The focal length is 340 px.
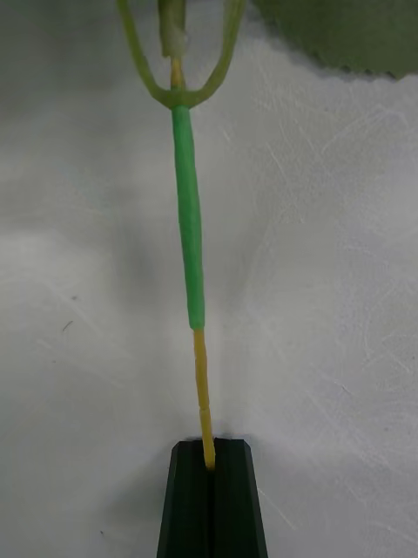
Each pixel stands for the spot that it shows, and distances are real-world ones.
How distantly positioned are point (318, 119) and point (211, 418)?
0.085 m

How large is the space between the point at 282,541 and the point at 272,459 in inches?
1.15

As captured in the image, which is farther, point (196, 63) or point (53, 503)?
point (53, 503)

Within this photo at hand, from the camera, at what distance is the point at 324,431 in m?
0.100

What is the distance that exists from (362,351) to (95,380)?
0.249 feet

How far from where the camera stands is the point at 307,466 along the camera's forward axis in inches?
4.00

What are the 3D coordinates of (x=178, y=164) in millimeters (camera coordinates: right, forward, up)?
(-6, 84, 28)

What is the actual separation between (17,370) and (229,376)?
60 millimetres

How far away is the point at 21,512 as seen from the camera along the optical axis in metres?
0.104

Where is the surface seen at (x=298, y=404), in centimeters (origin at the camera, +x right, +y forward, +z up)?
(2.7, 9.8, -3.6)

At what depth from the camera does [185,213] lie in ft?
0.283

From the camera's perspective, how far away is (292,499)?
4.07 inches

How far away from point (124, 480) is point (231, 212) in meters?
0.085

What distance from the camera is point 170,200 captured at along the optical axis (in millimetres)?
89

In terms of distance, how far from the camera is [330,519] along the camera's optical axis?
105mm

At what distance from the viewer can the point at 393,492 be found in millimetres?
103

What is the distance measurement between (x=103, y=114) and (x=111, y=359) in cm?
6.5

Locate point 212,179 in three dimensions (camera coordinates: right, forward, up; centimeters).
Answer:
(0.2, 8.8, 2.6)

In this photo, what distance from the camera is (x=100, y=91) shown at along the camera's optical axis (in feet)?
0.275
